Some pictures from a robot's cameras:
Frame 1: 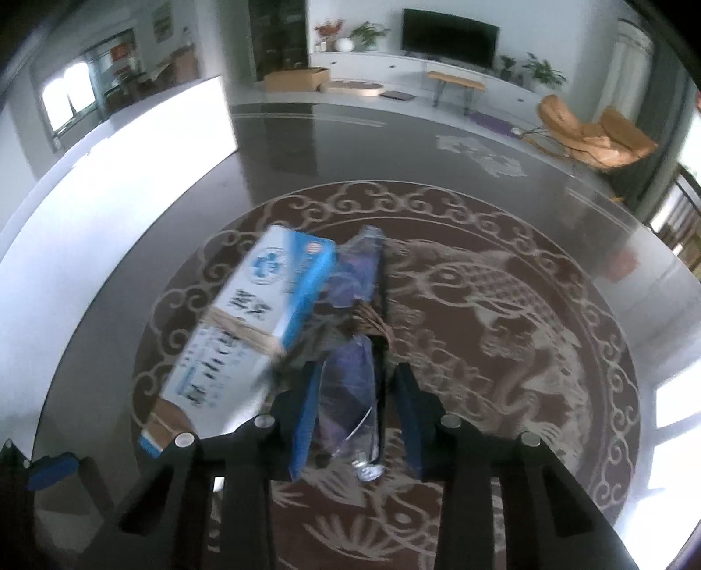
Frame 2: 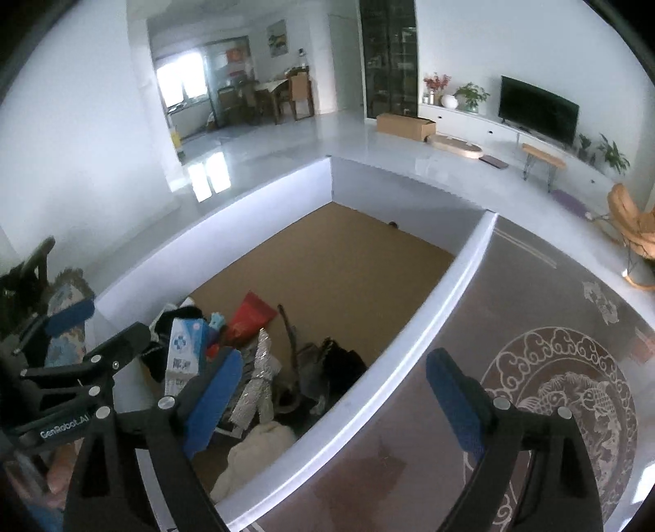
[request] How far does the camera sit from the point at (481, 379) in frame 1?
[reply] 12.9 centimeters.
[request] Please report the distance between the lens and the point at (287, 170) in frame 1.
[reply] 23.4 centimeters.
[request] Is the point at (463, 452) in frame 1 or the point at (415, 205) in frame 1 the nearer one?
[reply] The point at (463, 452) in frame 1.
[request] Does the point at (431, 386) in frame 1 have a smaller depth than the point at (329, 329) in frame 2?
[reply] Yes.
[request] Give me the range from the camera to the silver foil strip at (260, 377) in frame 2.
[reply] 22.5 centimeters.
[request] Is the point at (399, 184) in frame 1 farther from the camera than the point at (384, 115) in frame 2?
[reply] No.
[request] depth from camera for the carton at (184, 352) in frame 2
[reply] 20.1 centimeters.
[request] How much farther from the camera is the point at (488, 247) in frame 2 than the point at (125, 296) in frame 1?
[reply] 23.8 centimeters.
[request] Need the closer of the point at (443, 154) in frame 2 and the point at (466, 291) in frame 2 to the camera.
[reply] The point at (466, 291) in frame 2.
